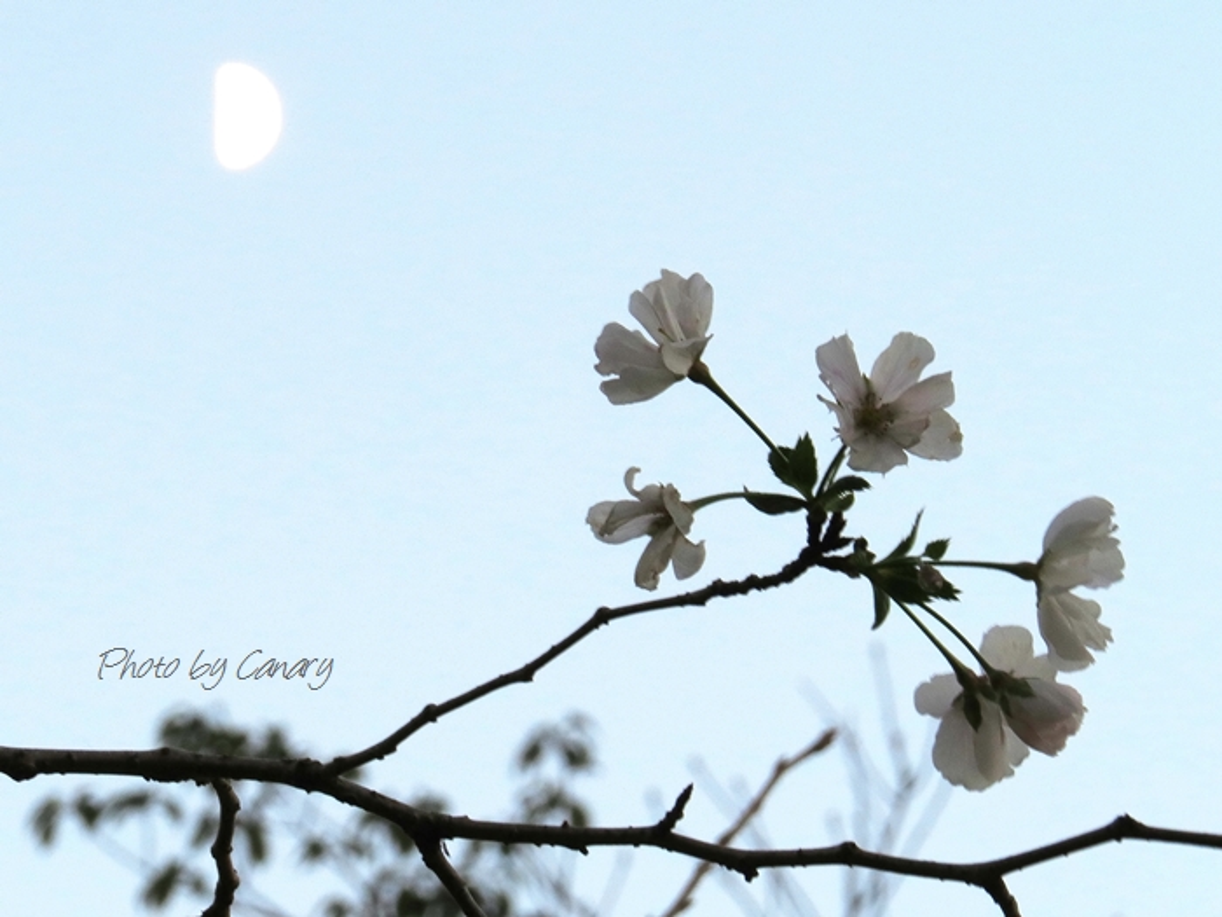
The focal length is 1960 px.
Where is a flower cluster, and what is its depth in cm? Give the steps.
Pixel: (901, 575)
Endpoints: (613, 324), (1084, 711)
Apparent span = √((1084 - 613)² + (711 - 324)²) = 610 px
True span ≈ 13.1 cm
Distance = focal length × true span / apparent span = 1960 × 13.1 / 610 = 42.1 cm
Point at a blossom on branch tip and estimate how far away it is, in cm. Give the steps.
Pixel: (1074, 570)
Endpoints: (1065, 669), (1088, 496)
Apparent span = √((1088 - 1065)² + (669 - 496)²) = 175 px
True span ≈ 3.7 cm
Distance = focal length × true span / apparent span = 1960 × 3.7 / 175 = 41.4 cm
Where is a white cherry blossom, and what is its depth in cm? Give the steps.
Pixel: (999, 713)
Endpoints: (934, 765), (1055, 669)
Apparent span = √((1055 - 934)² + (765 - 669)²) = 154 px
True span ≈ 3.3 cm
Distance = focal length × true span / apparent span = 1960 × 3.3 / 154 = 42.0 cm
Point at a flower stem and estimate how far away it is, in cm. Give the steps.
Pixel: (1006, 568)
Endpoints: (929, 561), (1037, 572)
Apparent span = √((1037 - 929)² + (572 - 561)²) = 109 px
True span ≈ 2.3 cm
Distance = focal length × true span / apparent span = 1960 × 2.3 / 109 = 41.4 cm
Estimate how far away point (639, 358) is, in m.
0.434
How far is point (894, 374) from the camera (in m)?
0.426
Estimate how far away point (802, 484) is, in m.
0.408
